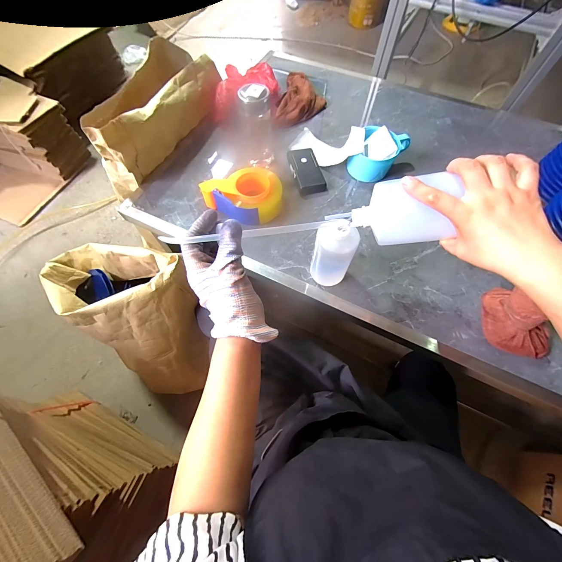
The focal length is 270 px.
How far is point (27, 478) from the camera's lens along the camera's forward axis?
1.469 ft

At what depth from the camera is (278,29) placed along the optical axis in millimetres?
1943

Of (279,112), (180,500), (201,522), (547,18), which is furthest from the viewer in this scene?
(547,18)

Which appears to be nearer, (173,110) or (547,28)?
(173,110)

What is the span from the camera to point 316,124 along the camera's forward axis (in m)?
0.763

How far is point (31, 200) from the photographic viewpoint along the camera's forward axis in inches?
47.14

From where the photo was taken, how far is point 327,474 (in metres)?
0.260

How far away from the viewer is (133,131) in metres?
0.575

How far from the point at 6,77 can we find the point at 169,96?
1092 millimetres

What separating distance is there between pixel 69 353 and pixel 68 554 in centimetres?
67.6

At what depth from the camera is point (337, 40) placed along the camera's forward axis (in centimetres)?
189.0

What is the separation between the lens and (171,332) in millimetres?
606

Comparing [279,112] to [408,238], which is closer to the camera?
[408,238]

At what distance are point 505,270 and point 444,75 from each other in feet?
6.972

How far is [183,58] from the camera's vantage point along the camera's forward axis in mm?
713

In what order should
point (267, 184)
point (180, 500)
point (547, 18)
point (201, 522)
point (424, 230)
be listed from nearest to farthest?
point (201, 522) < point (180, 500) < point (424, 230) < point (267, 184) < point (547, 18)

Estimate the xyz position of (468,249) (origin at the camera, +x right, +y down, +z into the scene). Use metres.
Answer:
(0.219, -0.037, 0.310)

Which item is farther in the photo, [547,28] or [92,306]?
[547,28]

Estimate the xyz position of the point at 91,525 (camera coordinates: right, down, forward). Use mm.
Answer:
(-371, 478, 520)

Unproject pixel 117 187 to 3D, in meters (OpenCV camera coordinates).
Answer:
(-0.441, -0.253, 0.717)

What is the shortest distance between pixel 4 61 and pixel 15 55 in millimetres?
67

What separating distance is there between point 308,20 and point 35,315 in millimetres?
2549

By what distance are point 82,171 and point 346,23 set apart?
2113 mm
